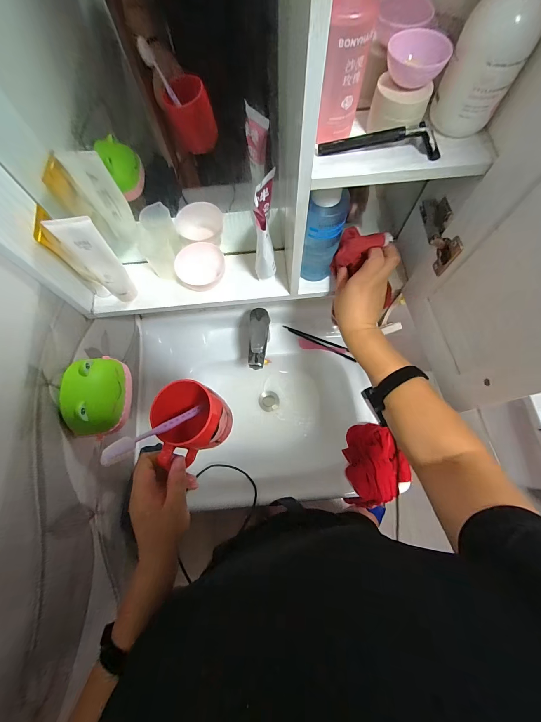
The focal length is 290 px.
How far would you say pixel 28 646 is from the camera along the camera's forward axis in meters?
0.34

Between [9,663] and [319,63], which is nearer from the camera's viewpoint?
[319,63]

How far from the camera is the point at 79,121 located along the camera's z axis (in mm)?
563

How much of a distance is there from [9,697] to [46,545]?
14.0 centimetres

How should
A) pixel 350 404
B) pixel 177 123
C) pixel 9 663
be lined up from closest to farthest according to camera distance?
1. pixel 9 663
2. pixel 177 123
3. pixel 350 404

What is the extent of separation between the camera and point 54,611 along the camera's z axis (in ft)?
1.26

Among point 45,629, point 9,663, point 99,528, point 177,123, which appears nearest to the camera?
point 9,663

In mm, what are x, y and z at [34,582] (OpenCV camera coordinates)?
(-291, 273, 359)

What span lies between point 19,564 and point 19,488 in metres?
0.09

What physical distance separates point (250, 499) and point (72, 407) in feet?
1.34

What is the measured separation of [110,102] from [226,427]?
0.83 meters

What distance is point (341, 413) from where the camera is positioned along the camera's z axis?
791mm

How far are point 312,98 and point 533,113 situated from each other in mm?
203

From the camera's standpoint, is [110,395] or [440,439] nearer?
[440,439]

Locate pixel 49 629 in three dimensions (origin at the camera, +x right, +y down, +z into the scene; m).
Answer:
(-0.283, 0.344, 0.373)

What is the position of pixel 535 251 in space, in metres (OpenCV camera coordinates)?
(0.264, -0.110, 0.291)

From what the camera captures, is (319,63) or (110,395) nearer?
(319,63)

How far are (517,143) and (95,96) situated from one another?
79.7 cm

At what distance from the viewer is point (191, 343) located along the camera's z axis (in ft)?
2.56

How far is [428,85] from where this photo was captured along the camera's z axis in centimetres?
28.5

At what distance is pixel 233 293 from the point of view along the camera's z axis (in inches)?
20.52

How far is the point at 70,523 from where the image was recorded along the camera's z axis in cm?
42.8

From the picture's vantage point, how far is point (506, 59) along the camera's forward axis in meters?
0.25
